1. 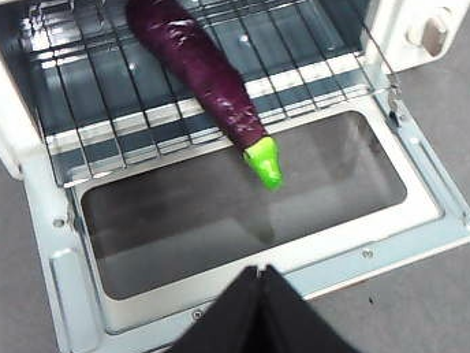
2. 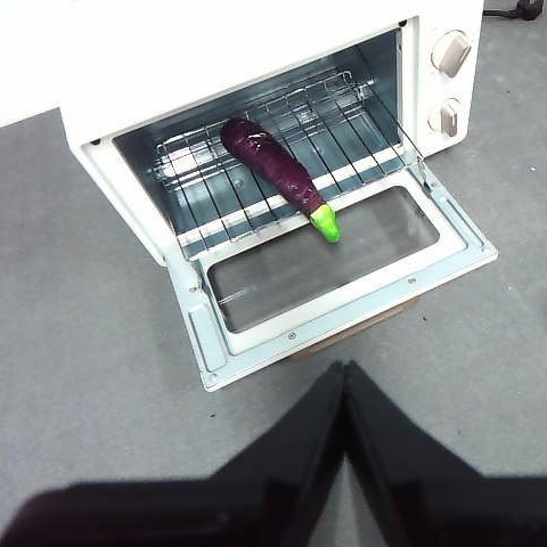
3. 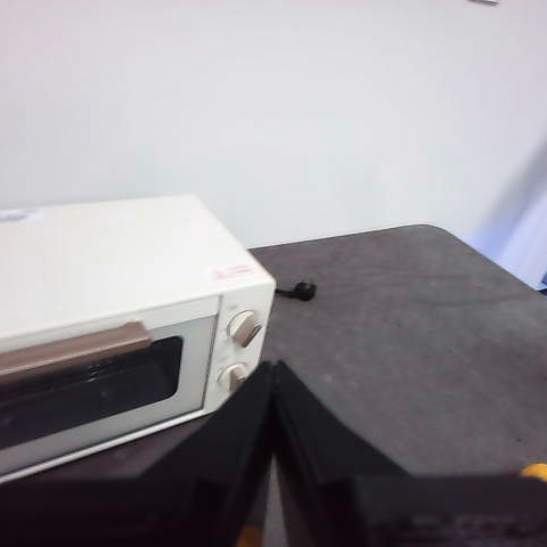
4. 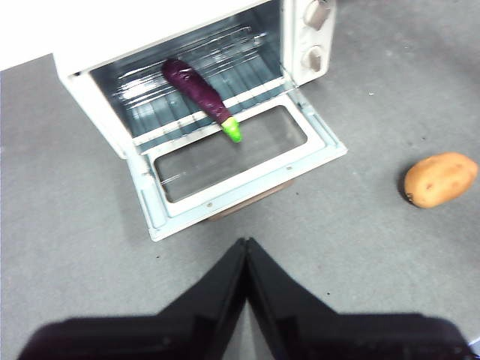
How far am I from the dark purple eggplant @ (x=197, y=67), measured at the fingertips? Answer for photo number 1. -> 297 mm
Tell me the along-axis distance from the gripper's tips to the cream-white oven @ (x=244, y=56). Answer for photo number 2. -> 348 mm
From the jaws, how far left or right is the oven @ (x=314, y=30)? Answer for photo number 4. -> Right by 95 mm
